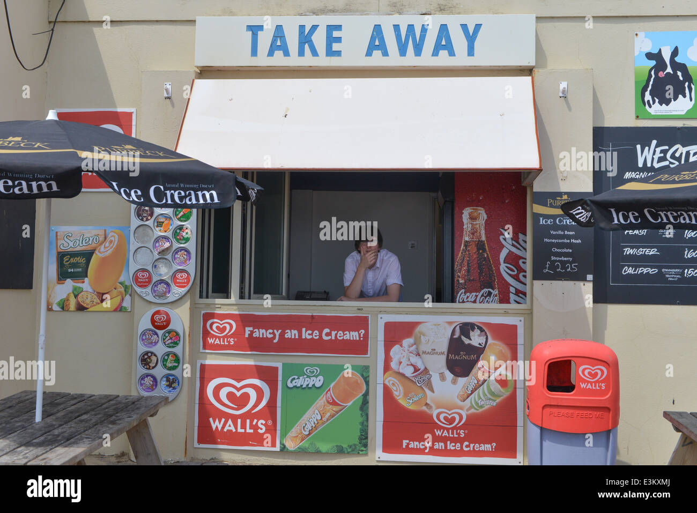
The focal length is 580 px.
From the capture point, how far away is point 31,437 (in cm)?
286

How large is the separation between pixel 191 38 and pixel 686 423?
468 centimetres

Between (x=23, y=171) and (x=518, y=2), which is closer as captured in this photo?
(x=23, y=171)

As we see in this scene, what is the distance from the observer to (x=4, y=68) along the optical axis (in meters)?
4.69

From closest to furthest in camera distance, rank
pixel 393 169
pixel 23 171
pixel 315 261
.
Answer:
1. pixel 23 171
2. pixel 393 169
3. pixel 315 261

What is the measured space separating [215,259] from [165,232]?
477 mm

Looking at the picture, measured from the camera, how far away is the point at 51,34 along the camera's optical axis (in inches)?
202

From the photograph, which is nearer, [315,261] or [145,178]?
[145,178]

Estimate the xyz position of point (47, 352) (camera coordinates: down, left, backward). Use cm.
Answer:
(82, 256, -497)

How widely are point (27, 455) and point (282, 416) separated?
92.2 inches

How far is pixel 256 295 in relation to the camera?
17.2 feet

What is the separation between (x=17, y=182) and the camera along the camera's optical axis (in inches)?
113

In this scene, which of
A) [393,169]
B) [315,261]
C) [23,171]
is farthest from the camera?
[315,261]

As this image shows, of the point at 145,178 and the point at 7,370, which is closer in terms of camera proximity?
the point at 145,178

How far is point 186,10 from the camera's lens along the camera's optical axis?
5.05m

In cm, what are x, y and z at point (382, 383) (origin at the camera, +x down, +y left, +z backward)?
(101, -27, -467)

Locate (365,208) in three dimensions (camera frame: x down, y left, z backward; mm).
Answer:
(-575, -203, -7035)

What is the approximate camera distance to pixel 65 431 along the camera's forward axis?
2.96 m

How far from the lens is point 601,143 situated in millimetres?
4719

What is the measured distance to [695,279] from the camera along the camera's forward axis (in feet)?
15.1

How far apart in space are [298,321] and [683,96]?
358 cm

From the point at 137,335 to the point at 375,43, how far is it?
123 inches

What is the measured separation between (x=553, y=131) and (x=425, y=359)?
2.09 meters
